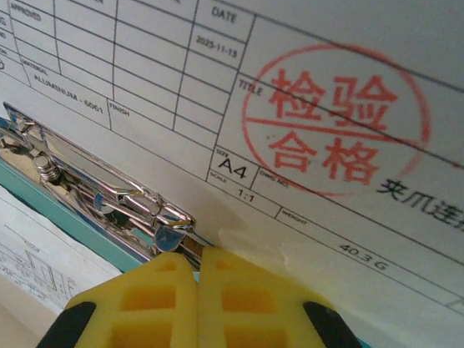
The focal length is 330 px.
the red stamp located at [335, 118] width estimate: 26 millimeters
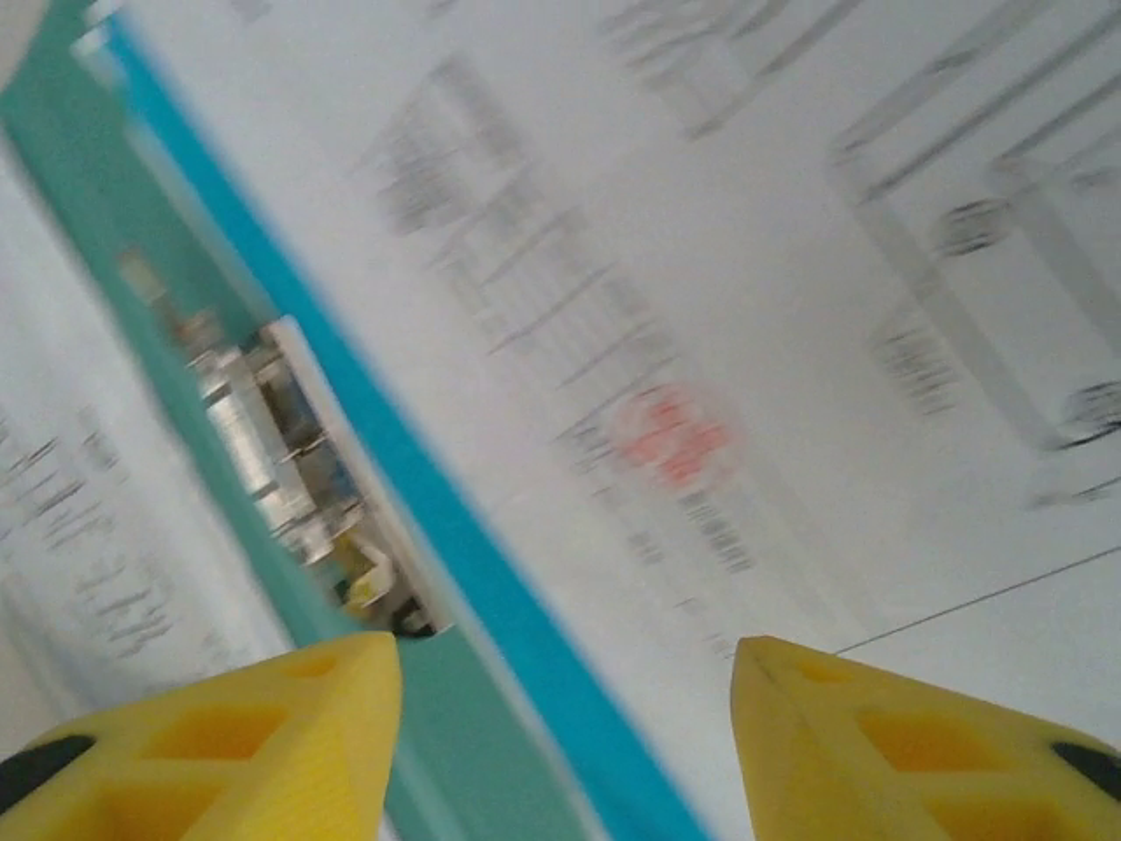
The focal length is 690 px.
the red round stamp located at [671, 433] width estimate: 26 millimeters
